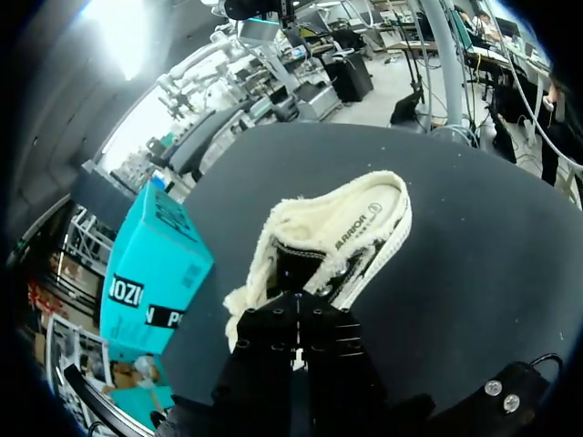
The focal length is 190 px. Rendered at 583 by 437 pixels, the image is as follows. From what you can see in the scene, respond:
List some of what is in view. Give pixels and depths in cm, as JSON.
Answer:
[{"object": "shoe", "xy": [336, 237], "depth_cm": 18.7}]

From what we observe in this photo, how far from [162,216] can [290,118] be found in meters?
2.150

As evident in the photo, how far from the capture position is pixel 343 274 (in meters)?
0.118

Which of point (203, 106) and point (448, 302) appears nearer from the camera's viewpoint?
point (448, 302)

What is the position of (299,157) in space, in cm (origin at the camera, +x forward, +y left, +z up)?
(36.4, -0.4, 12.9)

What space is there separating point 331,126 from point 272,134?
192 mm

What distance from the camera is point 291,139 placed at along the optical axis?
1.385ft

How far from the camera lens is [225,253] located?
32.5 centimetres

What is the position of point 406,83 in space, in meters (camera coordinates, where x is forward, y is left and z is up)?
(1.614, -1.355, 1.738)

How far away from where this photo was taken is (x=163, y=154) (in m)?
3.815

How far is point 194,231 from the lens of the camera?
15.91 inches

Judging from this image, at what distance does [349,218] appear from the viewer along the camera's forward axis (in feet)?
0.634

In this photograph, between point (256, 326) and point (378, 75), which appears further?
point (378, 75)

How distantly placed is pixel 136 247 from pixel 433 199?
1.342ft

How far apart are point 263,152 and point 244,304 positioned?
0.400 meters

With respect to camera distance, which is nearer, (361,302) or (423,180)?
(361,302)

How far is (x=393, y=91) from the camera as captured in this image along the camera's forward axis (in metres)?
1.620

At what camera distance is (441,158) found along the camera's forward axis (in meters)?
0.204
